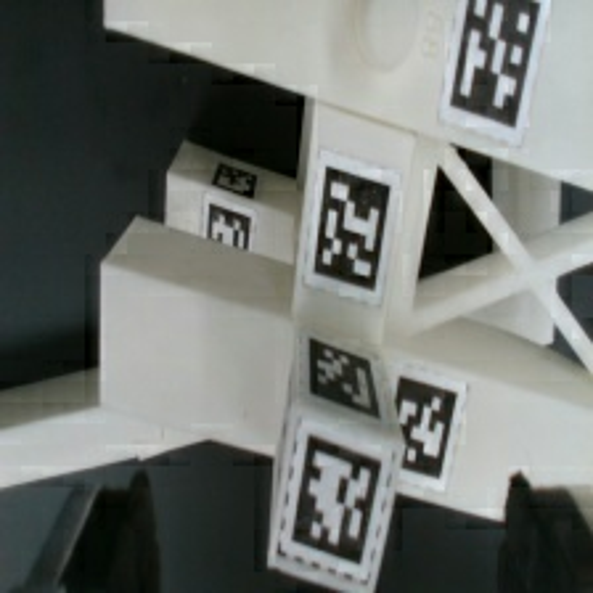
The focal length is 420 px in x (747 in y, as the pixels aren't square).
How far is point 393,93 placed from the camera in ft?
0.381

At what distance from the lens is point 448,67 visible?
115 millimetres

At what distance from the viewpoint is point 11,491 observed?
0.847 feet

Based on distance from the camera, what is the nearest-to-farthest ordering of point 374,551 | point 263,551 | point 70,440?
point 374,551 < point 70,440 < point 263,551

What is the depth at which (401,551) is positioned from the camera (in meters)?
0.270

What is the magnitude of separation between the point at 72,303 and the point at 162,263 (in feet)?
0.431

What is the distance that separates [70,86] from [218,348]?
139 millimetres

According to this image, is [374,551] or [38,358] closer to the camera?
[374,551]

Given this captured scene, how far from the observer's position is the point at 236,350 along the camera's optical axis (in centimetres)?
13.1

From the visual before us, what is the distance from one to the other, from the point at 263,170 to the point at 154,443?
0.315ft

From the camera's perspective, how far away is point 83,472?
236mm

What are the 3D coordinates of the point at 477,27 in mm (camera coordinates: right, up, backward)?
(48, 40, -113)

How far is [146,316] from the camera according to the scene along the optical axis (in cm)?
12.9

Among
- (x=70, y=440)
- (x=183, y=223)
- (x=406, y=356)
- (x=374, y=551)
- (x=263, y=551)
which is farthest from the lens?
(x=263, y=551)

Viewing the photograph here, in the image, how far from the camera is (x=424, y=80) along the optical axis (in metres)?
0.115

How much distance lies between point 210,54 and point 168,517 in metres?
0.199

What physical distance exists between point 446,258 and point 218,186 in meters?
0.124

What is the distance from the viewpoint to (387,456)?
106mm

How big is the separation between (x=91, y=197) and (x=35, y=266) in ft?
0.133

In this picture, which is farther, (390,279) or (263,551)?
(263,551)

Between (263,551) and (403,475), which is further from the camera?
(263,551)

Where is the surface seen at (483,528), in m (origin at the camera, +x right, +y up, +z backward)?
(0.116, -0.084, -0.266)

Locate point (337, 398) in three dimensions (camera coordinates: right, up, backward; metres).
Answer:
(0.010, -0.016, -0.110)
